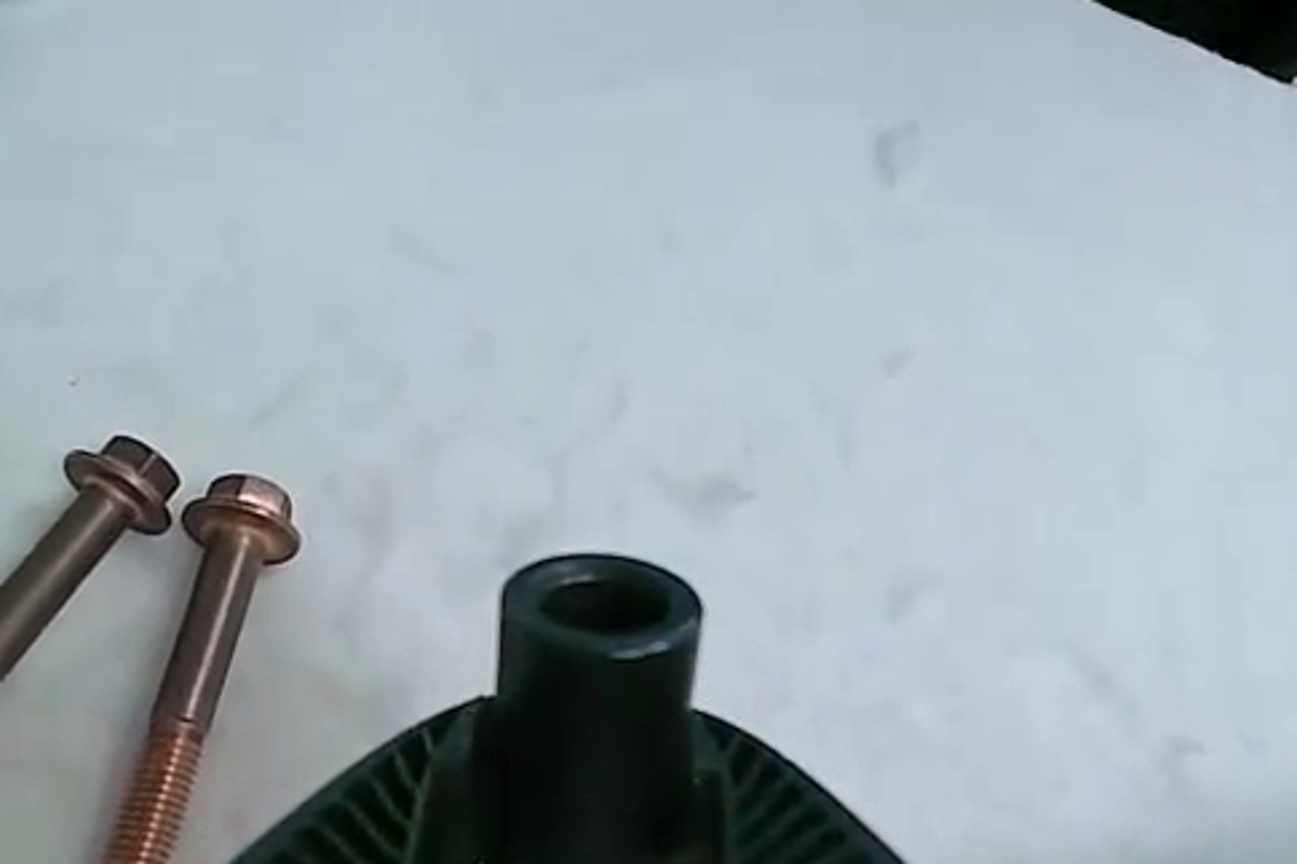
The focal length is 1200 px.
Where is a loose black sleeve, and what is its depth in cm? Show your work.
Pixel: (597, 707)
Endpoints: (474, 754), (696, 754)
Apparent span = 696 − 474 = 222 px
Actual span ≈ 2.3 cm
Depth = focal length × actual span / apparent span = 1200 × 2.3 / 222 = 12.4 cm
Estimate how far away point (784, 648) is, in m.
0.23
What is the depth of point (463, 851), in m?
0.12
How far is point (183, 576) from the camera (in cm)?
21.2
